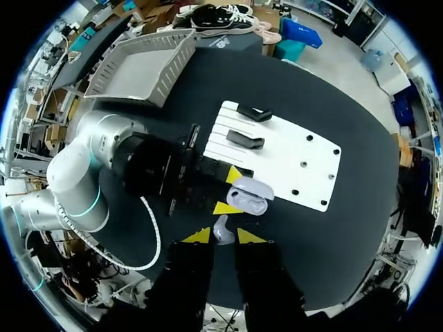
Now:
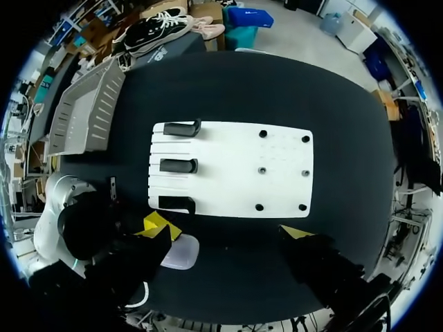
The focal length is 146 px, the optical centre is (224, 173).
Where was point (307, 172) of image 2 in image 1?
[332, 176]
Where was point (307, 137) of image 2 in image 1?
[338, 151]
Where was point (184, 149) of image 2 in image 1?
[248, 129]
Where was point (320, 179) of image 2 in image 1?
[339, 185]
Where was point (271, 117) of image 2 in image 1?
[316, 128]
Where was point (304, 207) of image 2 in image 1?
[325, 203]
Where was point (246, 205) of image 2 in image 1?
[285, 188]
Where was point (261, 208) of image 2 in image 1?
[297, 193]
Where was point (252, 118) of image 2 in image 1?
[302, 123]
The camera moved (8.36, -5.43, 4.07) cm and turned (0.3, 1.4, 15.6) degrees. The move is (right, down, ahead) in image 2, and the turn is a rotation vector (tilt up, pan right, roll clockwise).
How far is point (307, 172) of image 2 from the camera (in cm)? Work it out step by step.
In image 1: (332, 176)
Lens distortion: too large to triangulate
Depth by eye ≈ 22.3 cm
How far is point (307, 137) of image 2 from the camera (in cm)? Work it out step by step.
In image 1: (338, 151)
Lens distortion: too large to triangulate
Depth by eye ≈ 22.2 cm
